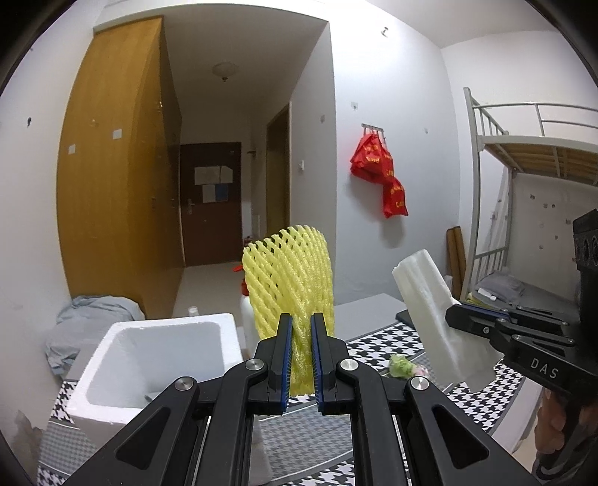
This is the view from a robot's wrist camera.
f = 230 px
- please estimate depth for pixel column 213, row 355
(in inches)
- 10.8 in
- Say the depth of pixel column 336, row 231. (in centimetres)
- 146.4 cm
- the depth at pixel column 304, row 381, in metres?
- 0.109 m
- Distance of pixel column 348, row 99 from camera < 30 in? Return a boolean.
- false
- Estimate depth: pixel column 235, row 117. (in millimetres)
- 3265 mm
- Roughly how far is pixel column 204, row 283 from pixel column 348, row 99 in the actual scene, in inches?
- 105.5 in
